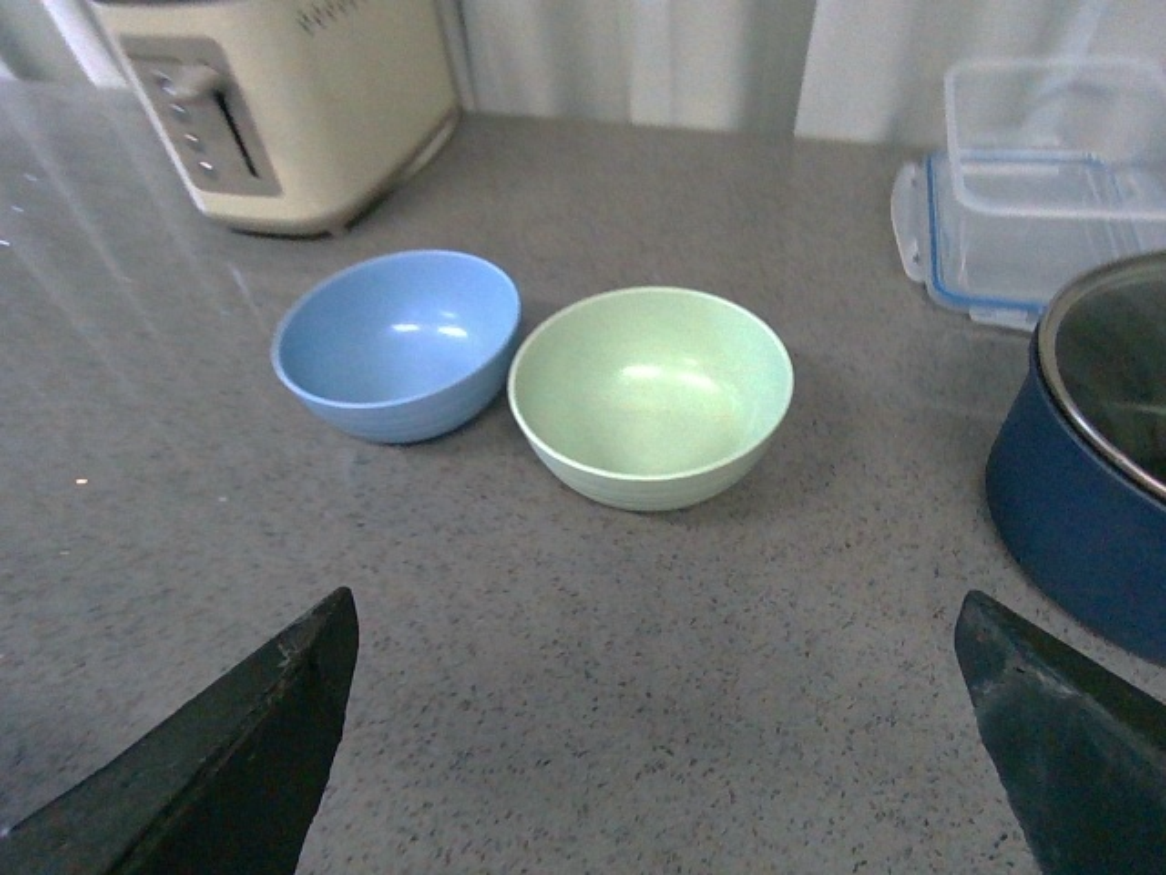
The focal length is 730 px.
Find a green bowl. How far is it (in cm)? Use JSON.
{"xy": [649, 392], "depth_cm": 39.9}
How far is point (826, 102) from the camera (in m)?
0.59
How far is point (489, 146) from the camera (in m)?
0.66
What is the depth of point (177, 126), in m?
0.50
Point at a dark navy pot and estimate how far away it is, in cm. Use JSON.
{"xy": [1075, 487], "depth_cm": 26.4}
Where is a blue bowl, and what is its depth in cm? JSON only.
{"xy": [394, 350], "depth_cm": 43.6}
